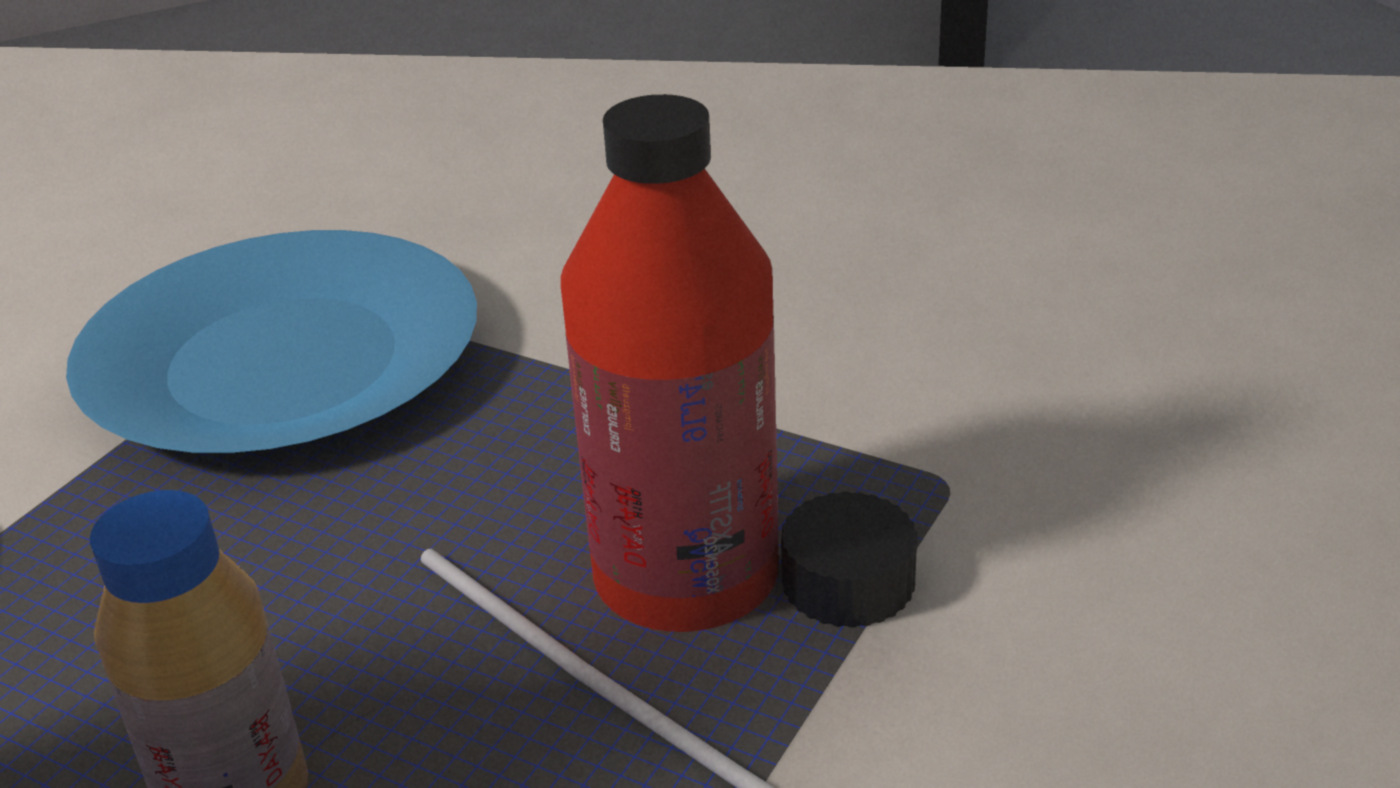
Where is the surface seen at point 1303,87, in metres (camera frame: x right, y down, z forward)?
(0.312, -0.159, 0.826)

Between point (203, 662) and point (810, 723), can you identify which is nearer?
point (203, 662)

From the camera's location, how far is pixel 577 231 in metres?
0.737

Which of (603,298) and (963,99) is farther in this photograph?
(963,99)

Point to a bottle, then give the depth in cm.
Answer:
(190,651), 41.5 cm

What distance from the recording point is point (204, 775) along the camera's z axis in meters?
0.438

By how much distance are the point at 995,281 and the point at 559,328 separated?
188mm

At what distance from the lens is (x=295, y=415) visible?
620 millimetres

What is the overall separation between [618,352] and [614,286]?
19mm

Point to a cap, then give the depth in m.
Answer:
[848, 559], 0.513 m

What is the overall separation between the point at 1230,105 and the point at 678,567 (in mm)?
462

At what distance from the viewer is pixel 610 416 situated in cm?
47.5

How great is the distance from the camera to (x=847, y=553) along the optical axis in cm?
51.5

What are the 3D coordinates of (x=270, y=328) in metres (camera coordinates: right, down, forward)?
(-0.181, -0.028, 0.673)

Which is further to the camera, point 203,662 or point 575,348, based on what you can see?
point 575,348

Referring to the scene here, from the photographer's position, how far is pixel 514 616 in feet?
1.705

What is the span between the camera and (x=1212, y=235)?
709 millimetres

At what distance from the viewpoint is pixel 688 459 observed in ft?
1.568

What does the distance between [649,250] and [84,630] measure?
240mm
